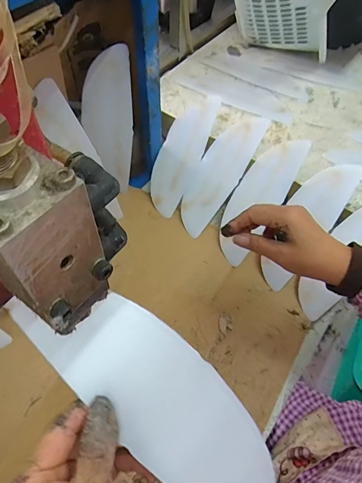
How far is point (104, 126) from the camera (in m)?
0.530
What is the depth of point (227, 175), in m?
0.571
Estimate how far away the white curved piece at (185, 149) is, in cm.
60.6
